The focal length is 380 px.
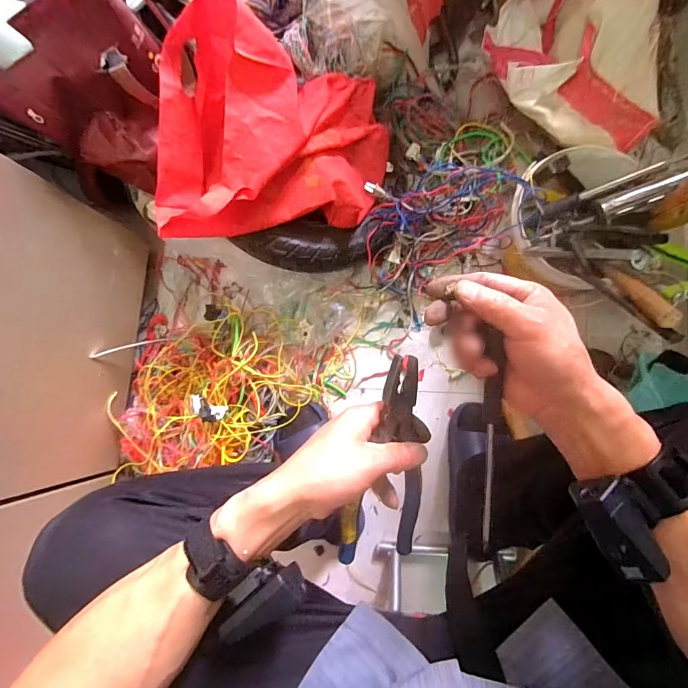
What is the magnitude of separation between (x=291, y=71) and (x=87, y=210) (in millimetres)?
411

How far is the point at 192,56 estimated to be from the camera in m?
0.534

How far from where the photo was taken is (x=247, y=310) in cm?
80.0

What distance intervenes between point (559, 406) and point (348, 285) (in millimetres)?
564

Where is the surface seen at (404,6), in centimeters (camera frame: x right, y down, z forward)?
(11.4, -61.8, 70.7)

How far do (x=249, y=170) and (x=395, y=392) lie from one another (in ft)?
1.252

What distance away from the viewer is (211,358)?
75.7 centimetres

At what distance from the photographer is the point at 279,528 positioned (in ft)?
1.005

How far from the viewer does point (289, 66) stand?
1.725ft

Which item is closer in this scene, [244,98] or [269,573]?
[269,573]

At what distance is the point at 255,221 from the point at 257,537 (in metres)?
0.459

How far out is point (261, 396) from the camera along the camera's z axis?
2.421 ft

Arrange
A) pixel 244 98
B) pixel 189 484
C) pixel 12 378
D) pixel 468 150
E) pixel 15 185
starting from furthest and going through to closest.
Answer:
pixel 468 150, pixel 12 378, pixel 15 185, pixel 244 98, pixel 189 484

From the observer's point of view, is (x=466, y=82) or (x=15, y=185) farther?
(x=466, y=82)

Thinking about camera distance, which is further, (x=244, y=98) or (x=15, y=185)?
(x=15, y=185)

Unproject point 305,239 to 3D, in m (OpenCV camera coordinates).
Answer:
(-0.060, -0.172, 0.644)

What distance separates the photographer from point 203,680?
0.339 metres

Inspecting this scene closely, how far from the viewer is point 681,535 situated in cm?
23.8

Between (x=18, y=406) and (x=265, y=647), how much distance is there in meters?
0.585

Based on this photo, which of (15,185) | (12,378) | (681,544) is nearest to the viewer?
(681,544)

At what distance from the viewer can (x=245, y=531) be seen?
29.5 cm

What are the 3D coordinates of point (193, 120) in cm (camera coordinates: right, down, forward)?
(-20.9, -31.5, 56.5)

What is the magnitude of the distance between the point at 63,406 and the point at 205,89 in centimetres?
57.0
